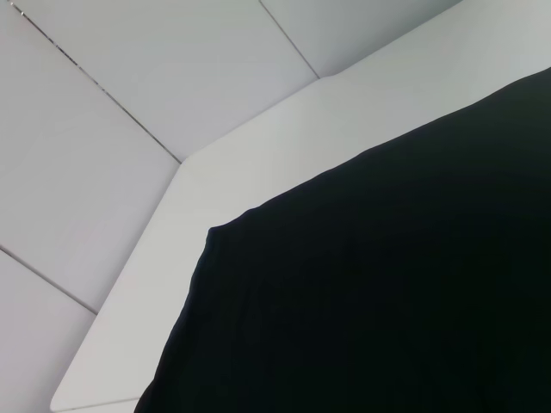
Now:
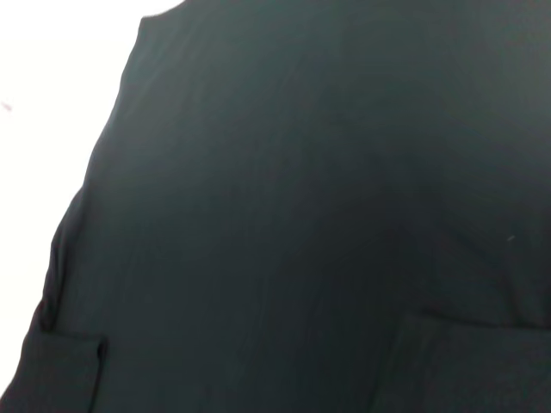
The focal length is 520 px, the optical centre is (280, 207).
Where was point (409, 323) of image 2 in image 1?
out of view
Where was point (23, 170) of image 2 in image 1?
[104, 370]
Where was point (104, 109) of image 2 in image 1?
[177, 308]
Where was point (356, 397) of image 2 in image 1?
out of view
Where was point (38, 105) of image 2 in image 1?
[121, 306]
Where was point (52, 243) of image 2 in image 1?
out of view
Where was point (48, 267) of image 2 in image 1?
out of view
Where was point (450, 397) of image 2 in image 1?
out of view
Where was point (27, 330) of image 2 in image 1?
out of view
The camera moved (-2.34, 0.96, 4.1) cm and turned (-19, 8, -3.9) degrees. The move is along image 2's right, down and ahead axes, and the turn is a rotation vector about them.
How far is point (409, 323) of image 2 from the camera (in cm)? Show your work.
Match in image 1: out of view, so can't triangulate
Estimated depth: about 31.5 cm
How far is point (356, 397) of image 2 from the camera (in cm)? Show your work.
Match in image 1: out of view, so can't triangulate
Estimated depth: about 31.0 cm
